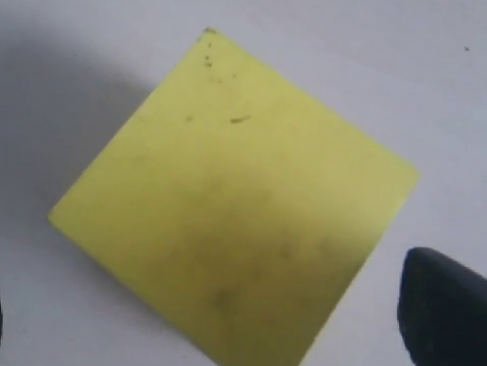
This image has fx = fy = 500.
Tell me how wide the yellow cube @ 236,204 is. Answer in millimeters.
58 mm
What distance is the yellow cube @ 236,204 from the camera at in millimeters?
107 mm
